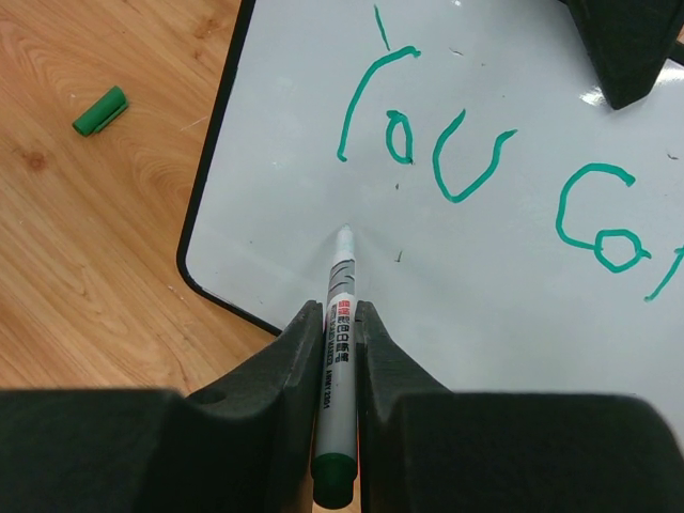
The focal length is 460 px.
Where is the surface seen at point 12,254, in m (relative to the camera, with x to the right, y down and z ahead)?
(-0.198, -0.001, 0.281)

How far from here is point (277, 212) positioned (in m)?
0.23

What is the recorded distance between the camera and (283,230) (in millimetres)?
231

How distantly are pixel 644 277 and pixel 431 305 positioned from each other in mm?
95

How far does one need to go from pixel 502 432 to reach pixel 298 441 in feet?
0.20

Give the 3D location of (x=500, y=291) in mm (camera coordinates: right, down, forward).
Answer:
(75, 16, 215)

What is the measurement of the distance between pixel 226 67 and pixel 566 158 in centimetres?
14.8

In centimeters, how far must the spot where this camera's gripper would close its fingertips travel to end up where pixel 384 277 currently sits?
8.2

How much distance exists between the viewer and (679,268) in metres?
0.19

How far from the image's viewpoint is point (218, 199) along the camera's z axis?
0.761 ft

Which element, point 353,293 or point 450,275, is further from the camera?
point 450,275

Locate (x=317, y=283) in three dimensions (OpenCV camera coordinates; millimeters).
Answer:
(-12, 14, 242)

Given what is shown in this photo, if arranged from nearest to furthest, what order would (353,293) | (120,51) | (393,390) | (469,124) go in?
(393,390)
(353,293)
(469,124)
(120,51)

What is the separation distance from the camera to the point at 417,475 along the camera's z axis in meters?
0.03

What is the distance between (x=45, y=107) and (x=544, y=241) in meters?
0.33

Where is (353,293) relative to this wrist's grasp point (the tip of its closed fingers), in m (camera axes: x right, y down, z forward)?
(0.004, -0.006, 0.009)

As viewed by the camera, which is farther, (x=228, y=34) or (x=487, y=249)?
(x=228, y=34)

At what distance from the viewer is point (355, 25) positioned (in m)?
0.18

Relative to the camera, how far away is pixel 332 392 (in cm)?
10.7

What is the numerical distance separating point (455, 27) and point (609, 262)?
0.384 ft

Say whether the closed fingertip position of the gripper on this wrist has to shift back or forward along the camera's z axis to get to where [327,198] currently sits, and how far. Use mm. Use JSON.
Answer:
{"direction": "forward", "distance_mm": 67}

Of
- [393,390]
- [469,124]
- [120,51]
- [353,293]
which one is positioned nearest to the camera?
[393,390]

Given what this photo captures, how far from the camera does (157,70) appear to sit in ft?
1.15

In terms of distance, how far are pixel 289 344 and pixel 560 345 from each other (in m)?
0.17

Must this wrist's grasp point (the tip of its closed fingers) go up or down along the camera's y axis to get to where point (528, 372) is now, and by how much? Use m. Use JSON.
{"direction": "down", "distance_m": 0.041}

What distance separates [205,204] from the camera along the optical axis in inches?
9.27

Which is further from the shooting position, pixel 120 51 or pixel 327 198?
pixel 120 51
